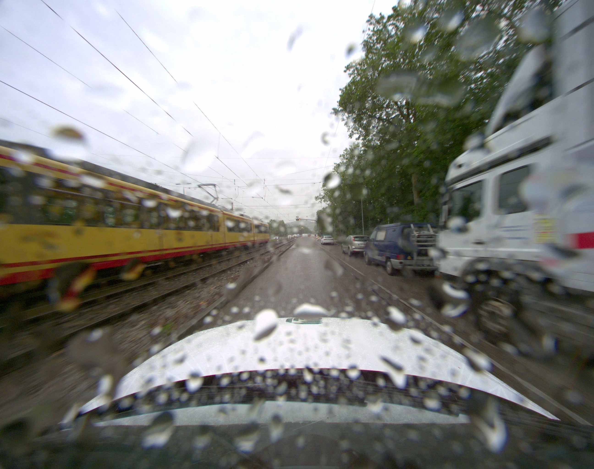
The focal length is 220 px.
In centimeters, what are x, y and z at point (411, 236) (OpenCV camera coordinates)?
(407, 13, 821)

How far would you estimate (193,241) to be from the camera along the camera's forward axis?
39.5 ft

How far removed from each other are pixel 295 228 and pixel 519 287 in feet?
186

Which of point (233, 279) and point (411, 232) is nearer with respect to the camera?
point (233, 279)

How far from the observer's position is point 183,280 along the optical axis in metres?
8.03

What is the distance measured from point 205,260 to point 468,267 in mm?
14215

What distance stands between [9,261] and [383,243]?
33.1 ft

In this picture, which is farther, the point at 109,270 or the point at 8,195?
the point at 109,270

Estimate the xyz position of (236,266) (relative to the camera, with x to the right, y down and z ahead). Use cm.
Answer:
(-315, 161, 1079)

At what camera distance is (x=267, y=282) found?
7173 millimetres

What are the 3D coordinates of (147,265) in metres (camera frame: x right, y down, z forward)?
(-6.34, 1.33, 9.16)

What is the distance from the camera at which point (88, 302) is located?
511cm

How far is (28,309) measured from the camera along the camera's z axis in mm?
4643

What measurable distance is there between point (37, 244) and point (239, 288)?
4.66 metres

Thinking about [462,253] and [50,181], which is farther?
[50,181]

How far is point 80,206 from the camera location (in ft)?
19.8

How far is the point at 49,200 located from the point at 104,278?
104 inches

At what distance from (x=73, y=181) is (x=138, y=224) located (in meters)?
3.46

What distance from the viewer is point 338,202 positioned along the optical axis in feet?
146

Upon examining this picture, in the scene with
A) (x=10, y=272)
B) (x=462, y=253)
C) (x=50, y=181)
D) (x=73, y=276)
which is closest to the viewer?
(x=462, y=253)

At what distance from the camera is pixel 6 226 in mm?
4692

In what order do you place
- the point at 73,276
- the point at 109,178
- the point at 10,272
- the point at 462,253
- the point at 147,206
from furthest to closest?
the point at 147,206
the point at 109,178
the point at 73,276
the point at 10,272
the point at 462,253

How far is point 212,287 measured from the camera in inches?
250
